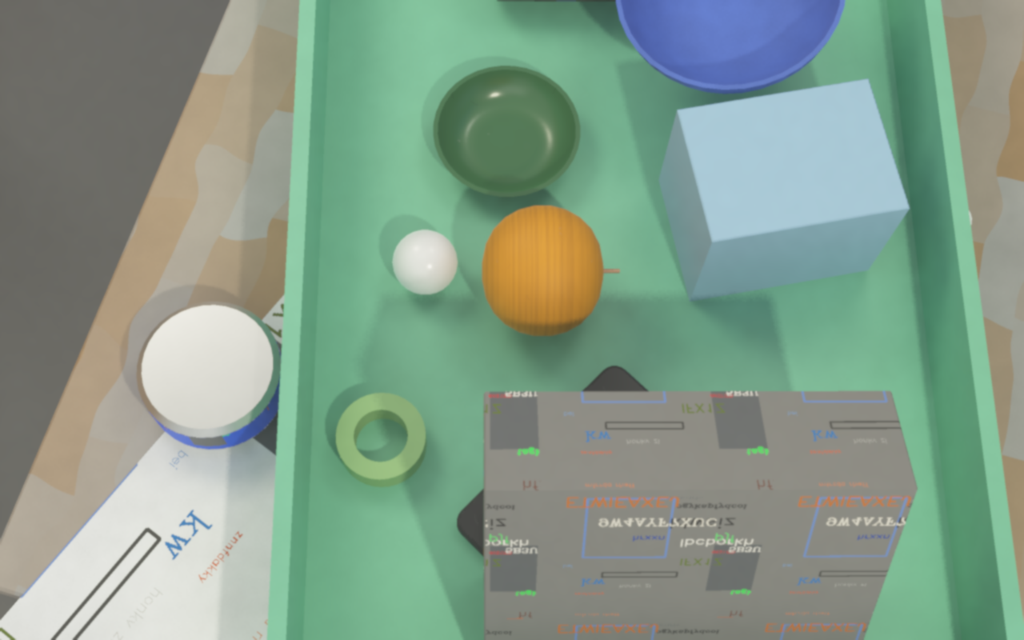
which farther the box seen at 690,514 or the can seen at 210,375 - The can
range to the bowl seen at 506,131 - 92.2 cm
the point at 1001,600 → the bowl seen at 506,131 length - 41.5 cm
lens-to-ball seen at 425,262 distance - 85.2 cm
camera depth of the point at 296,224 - 82.2 cm
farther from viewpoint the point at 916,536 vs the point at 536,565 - The point at 916,536
